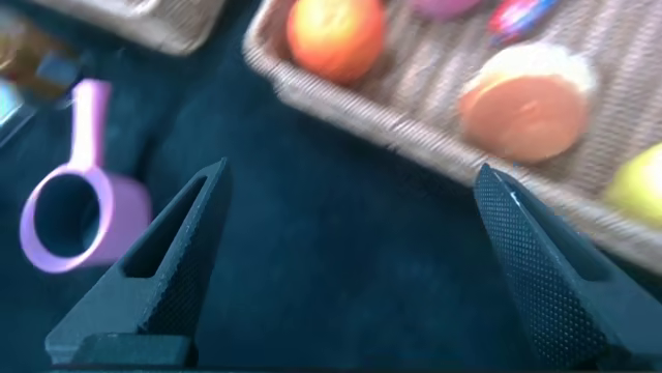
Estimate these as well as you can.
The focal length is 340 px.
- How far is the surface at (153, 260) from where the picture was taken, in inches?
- 3.4 in
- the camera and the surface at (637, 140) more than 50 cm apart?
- no
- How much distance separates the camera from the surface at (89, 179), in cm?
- 28.9 cm
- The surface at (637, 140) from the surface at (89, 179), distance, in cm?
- 43.6 cm
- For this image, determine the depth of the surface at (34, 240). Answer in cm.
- 28.9 cm
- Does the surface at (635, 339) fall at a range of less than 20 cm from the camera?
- yes
